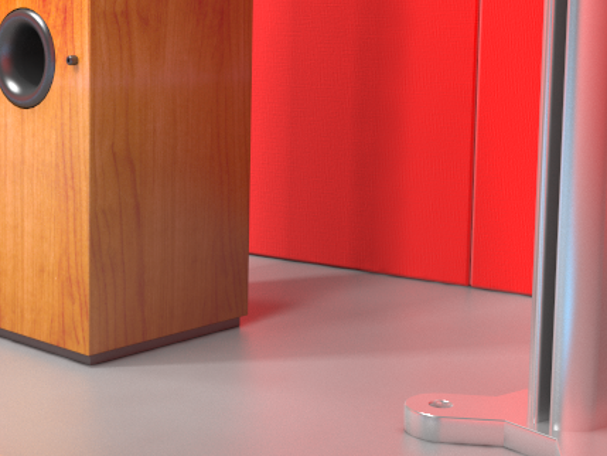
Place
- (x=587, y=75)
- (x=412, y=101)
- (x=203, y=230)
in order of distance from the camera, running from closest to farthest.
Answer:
(x=587, y=75) → (x=203, y=230) → (x=412, y=101)

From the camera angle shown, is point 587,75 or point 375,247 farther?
point 375,247

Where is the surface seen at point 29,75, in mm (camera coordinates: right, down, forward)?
(-282, -156, 1273)

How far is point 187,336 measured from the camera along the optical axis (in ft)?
4.38

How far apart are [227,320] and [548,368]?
44 centimetres

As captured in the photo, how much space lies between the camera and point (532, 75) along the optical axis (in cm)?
152

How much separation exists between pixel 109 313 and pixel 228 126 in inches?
9.5

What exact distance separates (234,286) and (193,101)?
0.22 meters

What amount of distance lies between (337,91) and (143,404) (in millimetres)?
659

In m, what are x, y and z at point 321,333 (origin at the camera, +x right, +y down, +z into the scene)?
(0.02, 0.11, 1.38)

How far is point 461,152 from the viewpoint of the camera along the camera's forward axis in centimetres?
159

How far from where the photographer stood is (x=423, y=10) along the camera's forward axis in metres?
1.58

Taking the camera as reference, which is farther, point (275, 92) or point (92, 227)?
point (275, 92)

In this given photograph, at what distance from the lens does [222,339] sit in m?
1.35

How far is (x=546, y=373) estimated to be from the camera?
40.9 inches

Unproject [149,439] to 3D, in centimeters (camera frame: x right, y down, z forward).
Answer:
(-13, 17, 104)

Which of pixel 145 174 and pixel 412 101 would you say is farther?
pixel 412 101

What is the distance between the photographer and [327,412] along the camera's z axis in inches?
44.2

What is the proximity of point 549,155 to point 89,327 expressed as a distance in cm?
48

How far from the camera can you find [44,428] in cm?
106

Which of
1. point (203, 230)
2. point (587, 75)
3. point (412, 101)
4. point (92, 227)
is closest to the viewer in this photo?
point (587, 75)

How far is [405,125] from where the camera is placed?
162cm

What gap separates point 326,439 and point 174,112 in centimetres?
39
